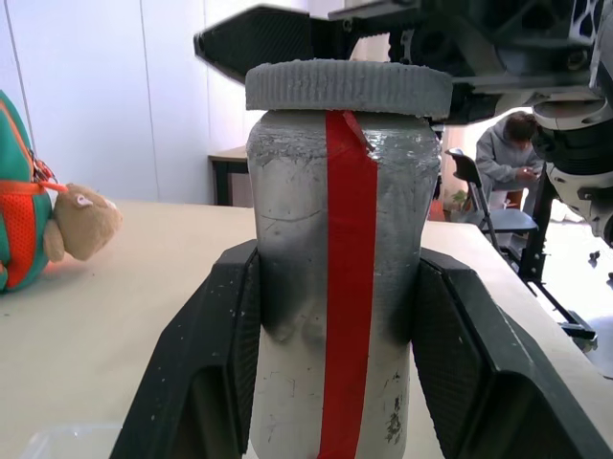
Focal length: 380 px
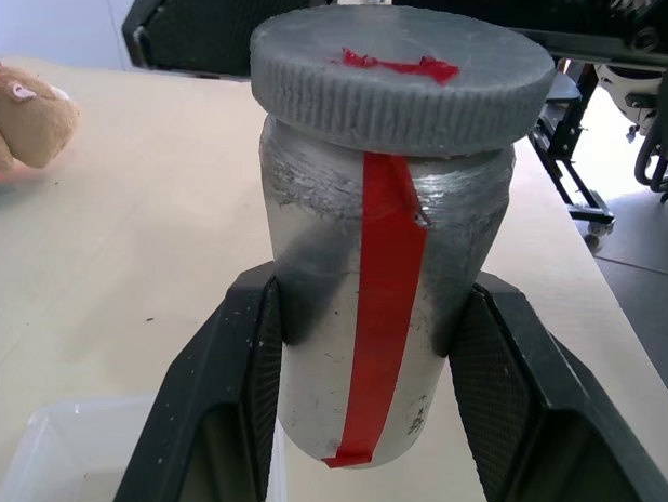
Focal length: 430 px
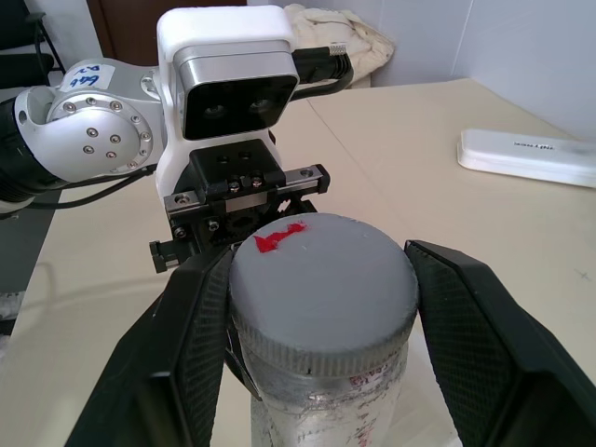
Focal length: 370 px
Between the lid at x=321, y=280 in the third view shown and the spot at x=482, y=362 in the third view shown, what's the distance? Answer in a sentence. The real-world distance between the lid at x=321, y=280 in the third view shown and the spot at x=482, y=362 in the third view shown is approximately 3.9 cm.
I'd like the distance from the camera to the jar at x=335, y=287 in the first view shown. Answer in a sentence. The jar at x=335, y=287 in the first view shown has a depth from the camera of 7.8 cm.
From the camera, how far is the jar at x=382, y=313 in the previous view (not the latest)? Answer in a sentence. The jar at x=382, y=313 in the previous view (not the latest) sits 7.3 cm from the camera.
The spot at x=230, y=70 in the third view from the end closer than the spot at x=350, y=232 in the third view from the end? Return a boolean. False
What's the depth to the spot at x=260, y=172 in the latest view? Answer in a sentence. The spot at x=260, y=172 in the latest view sits 16.2 cm from the camera.
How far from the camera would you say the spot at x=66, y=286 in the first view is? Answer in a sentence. The image puts the spot at x=66, y=286 in the first view at a depth of 40.7 cm.
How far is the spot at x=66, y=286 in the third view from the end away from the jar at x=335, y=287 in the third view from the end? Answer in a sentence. The segment joining the spot at x=66, y=286 in the third view from the end and the jar at x=335, y=287 in the third view from the end has a length of 42.8 cm.
